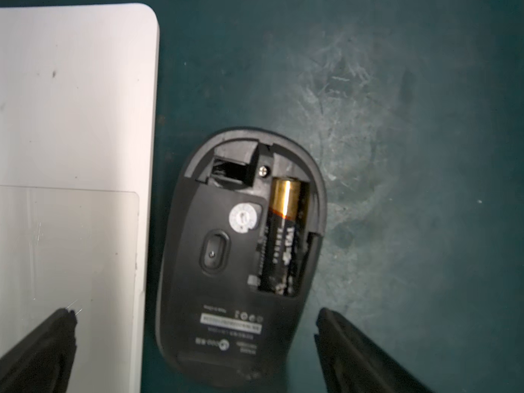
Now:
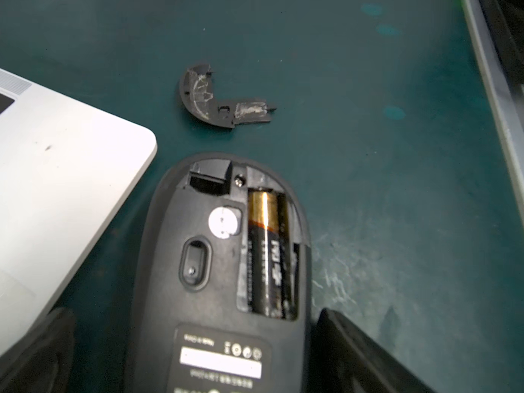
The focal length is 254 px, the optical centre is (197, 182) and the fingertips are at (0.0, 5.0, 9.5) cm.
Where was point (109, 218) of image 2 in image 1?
[153, 110]
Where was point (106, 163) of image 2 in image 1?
[120, 60]
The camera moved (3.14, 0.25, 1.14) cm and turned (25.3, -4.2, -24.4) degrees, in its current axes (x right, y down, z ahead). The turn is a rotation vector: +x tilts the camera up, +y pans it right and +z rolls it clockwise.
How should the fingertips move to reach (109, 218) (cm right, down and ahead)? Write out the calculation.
Same point in image 1: (153, 110)
Lens distortion: small
Without the rotation = (153, 110) rotated by (-25.3, 4.2, 24.4) degrees = (182, 214)
Shift in x = 182 - 109 = 73 px
Pixels from centre = 182 - 197 = -15 px
Depth = (focal length * move right - pixels from centre * move ahead) / shift = (254 * 3.14 - (-15) * 1.14) / 73 = (797.56 - (-17.1)) / 73 = 814.66 / 73 = 11.2 cm
Right of the camera = (x - centre x) * depth / focal length = (109 - 197) * 11.2 / 254 = -3.9 cm
Down from the camera = (y - centre y) * depth / focal length = (218 - 182) * 11.2 / 254 = 1.6 cm
Offset = (right, down, depth) - fingertips = (-3.9, 1.6, 11.2) - (0.0, 5.0, 9.5) = (-3.9, -3.4, 1.7) cm
Between the fingers? no
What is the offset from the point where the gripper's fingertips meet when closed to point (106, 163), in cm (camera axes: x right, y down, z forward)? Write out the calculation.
Same point in image 1: (120, 60)
Lens distortion: small
Without the rotation = (120, 60) rotated by (-25.3, 4.2, 24.4) degrees = (175, 164)
Shift in x = 175 - 106 = 69 px
Pixels from centre = 175 - 197 = -22 px
Depth = (focal length * move right - pixels from centre * move ahead) / shift = (254 * 3.14 - (-22) * 1.14) / 69 = (797.56 - (-25.08)) / 69 = 822.64 / 69 = 11.9 cm
Right of the camera = (x - centre x) * depth / focal length = (106 - 197) * 11.9 / 254 = -4.3 cm
Down from the camera = (y - centre y) * depth / focal length = (163 - 182) * 11.9 / 254 = -0.9 cm
Offset = (right, down, depth) - fingertips = (-4.3, -0.9, 11.9) - (0.0, 5.0, 9.5) = (-4.3, -5.9, 2.4) cm
Between the fingers? no
